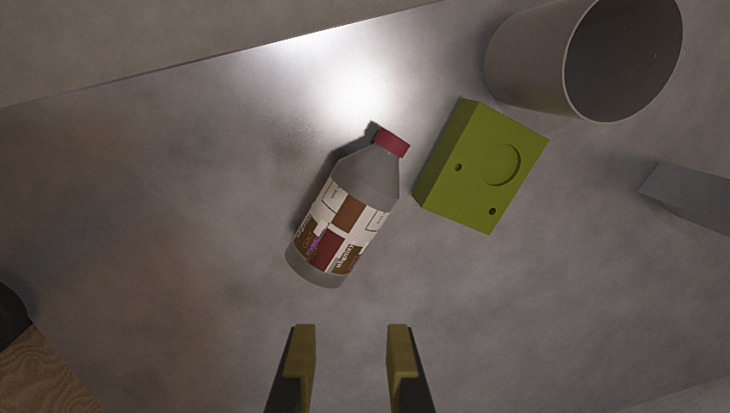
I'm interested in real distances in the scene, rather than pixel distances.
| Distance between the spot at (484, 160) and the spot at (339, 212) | 15 cm |
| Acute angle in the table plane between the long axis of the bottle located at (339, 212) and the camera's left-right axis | 58° |
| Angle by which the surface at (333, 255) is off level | 1° |
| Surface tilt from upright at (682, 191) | 0° |
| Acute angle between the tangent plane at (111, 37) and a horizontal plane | 0° |
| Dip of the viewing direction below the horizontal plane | 66° |
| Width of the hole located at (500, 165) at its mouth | 4 cm |
